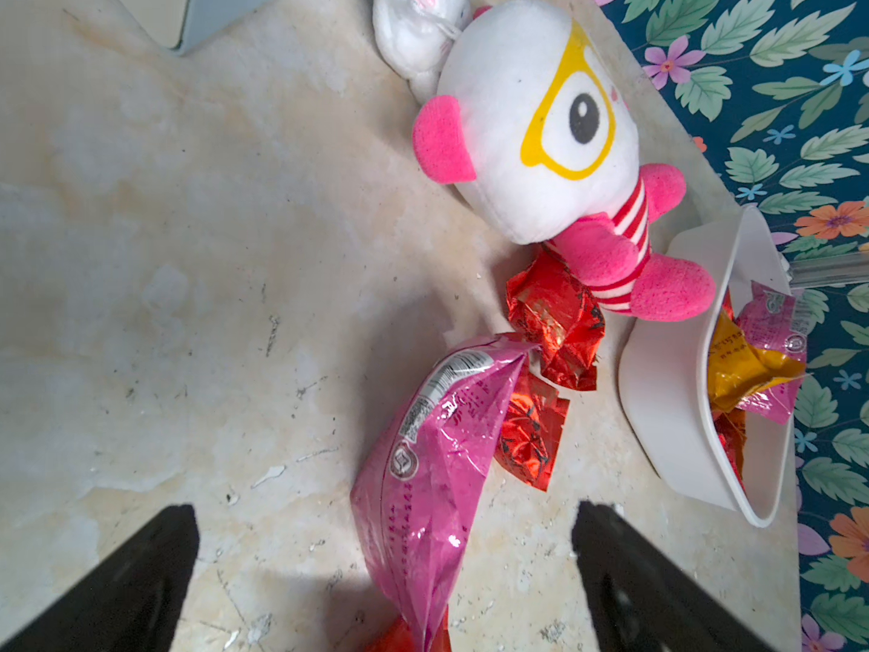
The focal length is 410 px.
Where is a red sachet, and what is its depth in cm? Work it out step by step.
Pixel: (555, 314)
Endpoints: (527, 269), (596, 383)
Size in pixels = √((596 - 527)² + (383 - 269)²) = 133 px
Actual size ≈ 7.8 cm
Distance = focal length × actual size / size in pixels = 410 × 7.8 / 133 = 24.0 cm
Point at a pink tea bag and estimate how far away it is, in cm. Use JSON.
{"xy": [426, 468], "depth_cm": 16.5}
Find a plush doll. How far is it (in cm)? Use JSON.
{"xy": [527, 132], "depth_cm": 17.8}
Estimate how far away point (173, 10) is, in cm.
14.2
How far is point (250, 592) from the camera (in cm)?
16.1
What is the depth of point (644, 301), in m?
0.240
